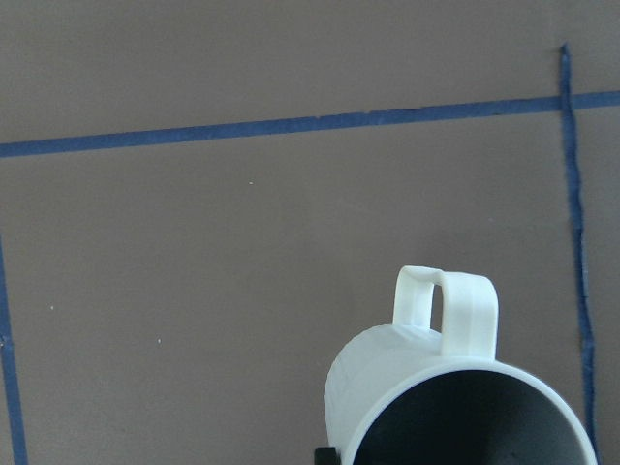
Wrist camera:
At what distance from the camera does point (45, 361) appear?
about 12.5 in
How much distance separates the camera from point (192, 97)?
about 12.1 in
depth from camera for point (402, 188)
about 12.1 in
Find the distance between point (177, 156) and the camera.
about 12.2 in
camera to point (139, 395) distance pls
about 12.5 in
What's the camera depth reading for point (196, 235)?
about 12.3 in
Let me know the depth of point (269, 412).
about 12.4 in
